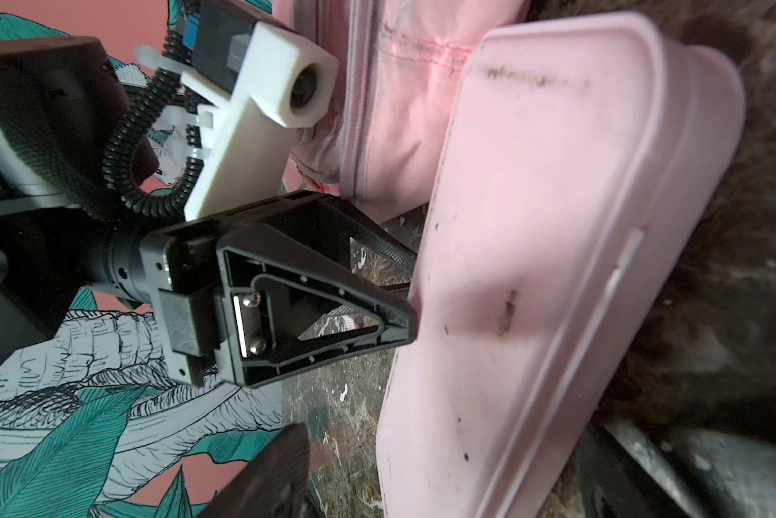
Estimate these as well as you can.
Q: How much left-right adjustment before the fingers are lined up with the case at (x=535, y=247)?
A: right: 0.9 inches
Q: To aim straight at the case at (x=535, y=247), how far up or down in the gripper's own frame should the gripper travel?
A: up: 2.0 inches
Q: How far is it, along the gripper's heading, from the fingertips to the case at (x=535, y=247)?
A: 0.4 inches
